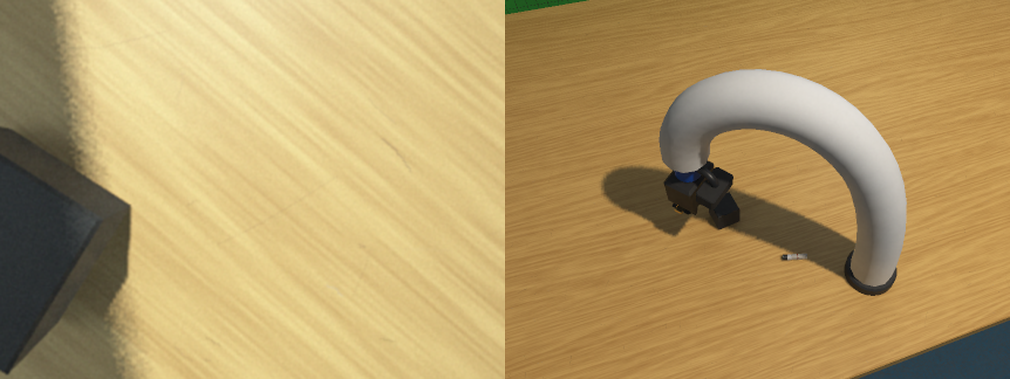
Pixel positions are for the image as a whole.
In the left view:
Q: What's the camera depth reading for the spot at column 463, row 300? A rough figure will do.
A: 17 centimetres.
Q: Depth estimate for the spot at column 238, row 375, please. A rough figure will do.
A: 16 centimetres.
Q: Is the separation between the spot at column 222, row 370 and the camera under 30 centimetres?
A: Yes.
